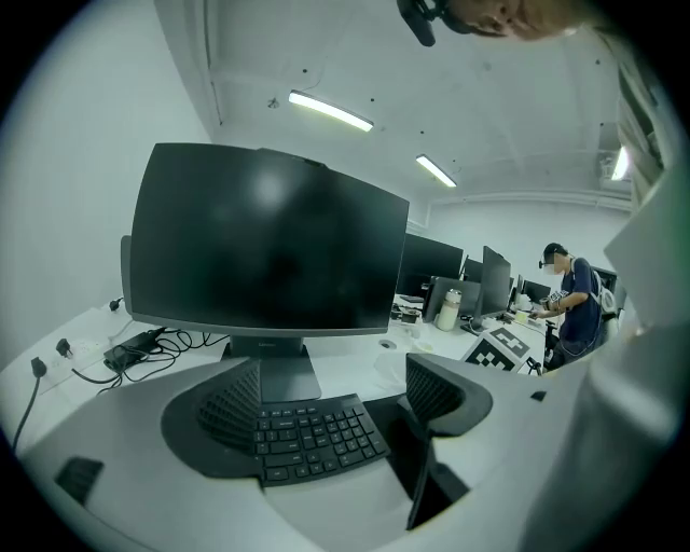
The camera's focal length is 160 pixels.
**Which is the closer of the two, pixel x=443, y=333 or pixel x=486, y=193?**
Depth-wise, of pixel x=443, y=333 and pixel x=486, y=193, the nearer is pixel x=443, y=333.

**Pixel x=443, y=333 and pixel x=211, y=198: distance, in cm?**
Pixel x=211, y=198 lies at a distance from pixel x=443, y=333 of about 94.4 centimeters.

**For this image, determine the depth of pixel x=295, y=247. I need it in cm.**
The z-distance from the camera to pixel x=295, y=247 is 26.9 centimeters.

**So how far away from us is pixel x=211, y=198 in this picture, in cm?**
The distance from the camera to pixel x=211, y=198 is 20.1 centimeters.

**is the camera less than 600 centimeters away from pixel x=484, y=203
(yes/no)**
yes

